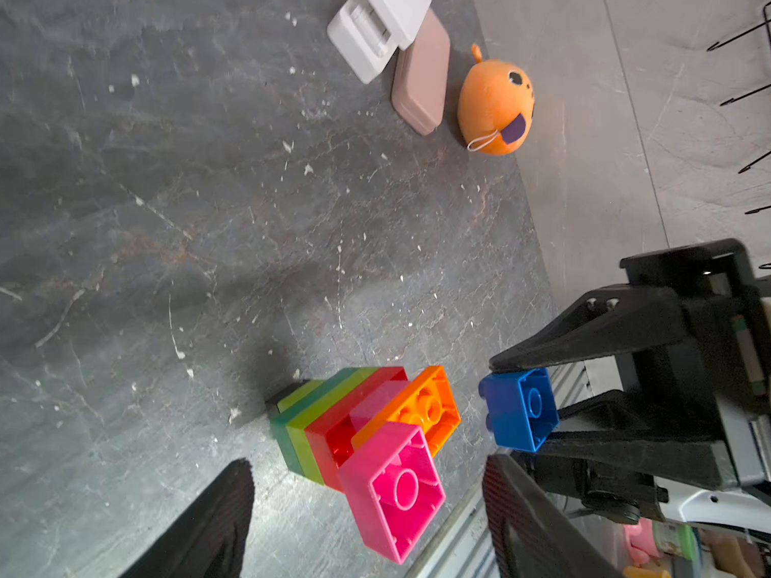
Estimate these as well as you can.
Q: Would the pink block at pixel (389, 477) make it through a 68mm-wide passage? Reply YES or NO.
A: YES.
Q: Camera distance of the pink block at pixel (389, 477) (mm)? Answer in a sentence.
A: The z-distance from the camera to the pink block at pixel (389, 477) is 121mm.
